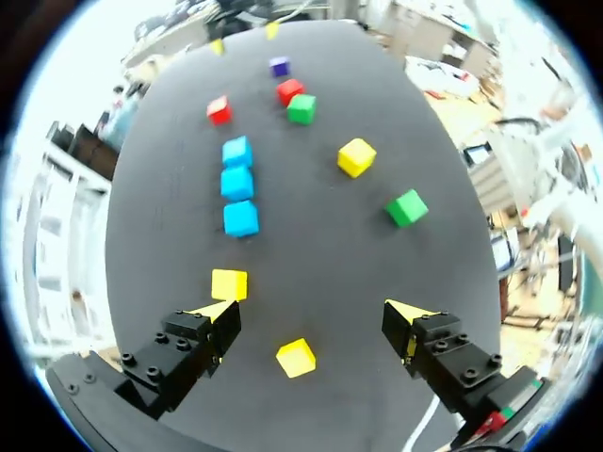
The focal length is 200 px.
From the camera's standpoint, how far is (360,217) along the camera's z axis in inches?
9.04

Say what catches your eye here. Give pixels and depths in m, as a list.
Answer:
- yellow cube (297, 356): 0.170 m

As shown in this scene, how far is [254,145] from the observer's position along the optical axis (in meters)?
0.256

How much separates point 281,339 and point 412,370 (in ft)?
0.548

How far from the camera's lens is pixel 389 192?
0.236 meters

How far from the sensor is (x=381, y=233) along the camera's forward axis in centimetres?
22.5

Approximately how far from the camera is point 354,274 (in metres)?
0.216

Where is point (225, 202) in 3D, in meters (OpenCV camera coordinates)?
(-0.110, -0.036, 0.238)

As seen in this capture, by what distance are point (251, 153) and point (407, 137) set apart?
23.4 centimetres

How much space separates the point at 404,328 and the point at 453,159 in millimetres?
298

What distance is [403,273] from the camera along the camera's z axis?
21.4 centimetres

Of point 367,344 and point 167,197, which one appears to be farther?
point 167,197

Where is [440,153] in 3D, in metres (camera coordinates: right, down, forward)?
(0.206, -0.122, 0.249)

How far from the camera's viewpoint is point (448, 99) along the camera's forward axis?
123.6 cm

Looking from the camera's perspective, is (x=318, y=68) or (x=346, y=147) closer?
(x=346, y=147)

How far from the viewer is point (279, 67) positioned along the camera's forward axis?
271 mm

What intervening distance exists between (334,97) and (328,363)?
1.261ft

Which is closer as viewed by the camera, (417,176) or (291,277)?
(291,277)
